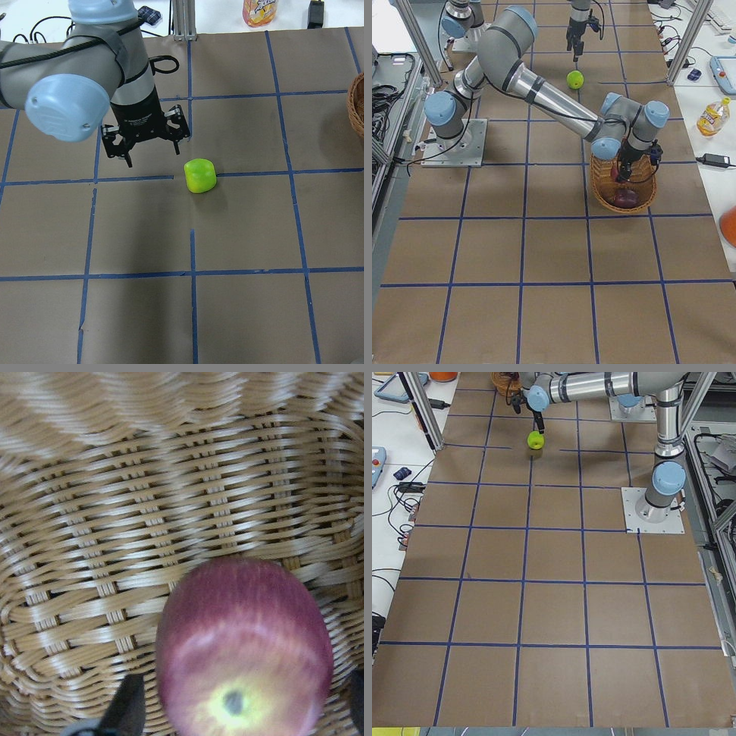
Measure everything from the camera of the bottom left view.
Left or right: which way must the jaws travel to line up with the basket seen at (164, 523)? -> left
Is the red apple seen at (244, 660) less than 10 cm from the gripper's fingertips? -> yep
